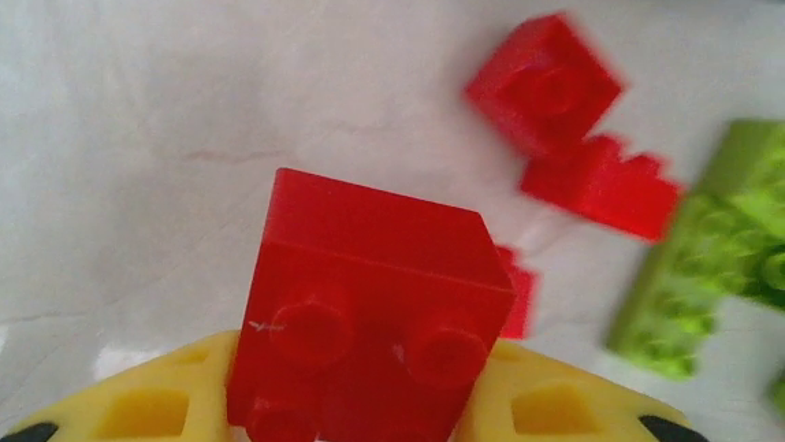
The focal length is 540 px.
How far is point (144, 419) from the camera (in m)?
0.07
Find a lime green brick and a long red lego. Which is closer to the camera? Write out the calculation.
Lime green brick: at (744, 177), depth: about 17.8 cm
Long red lego: at (625, 195), depth: about 15.1 cm
Comparison: 15.1 < 17.8
Closer: long red lego
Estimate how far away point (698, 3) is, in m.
0.19
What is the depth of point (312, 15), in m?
0.15
